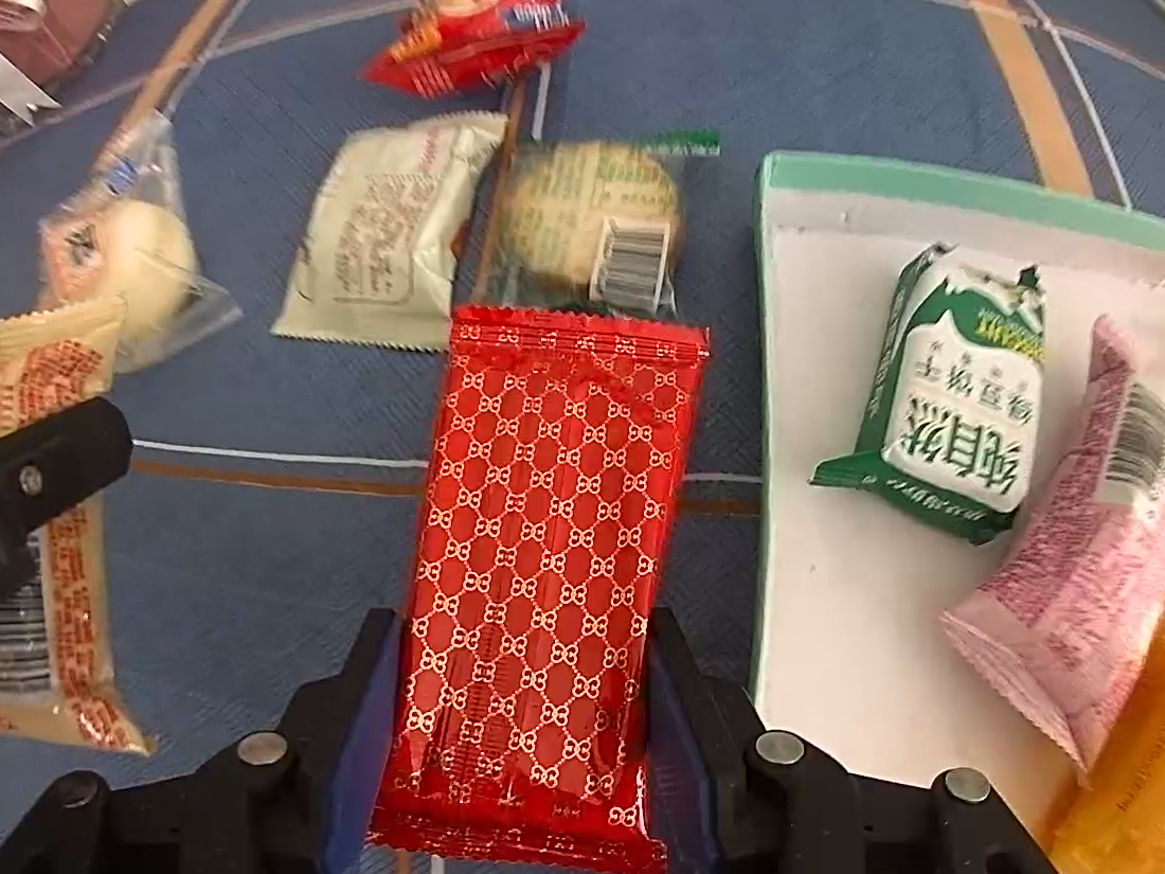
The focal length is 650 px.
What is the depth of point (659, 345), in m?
0.124
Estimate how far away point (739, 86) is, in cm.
19.5
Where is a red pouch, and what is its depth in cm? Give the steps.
Location: (567, 417)
Edge pixels: (415, 575), (653, 599)
Apparent size = √((653 − 415)² + (599 − 575)²) = 239 px
Physical size ≈ 4.1 cm
Distance from the camera = focal length × physical size ÷ apparent size = 650 × 4.1 ÷ 239 = 11.2 cm
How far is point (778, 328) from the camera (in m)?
0.167
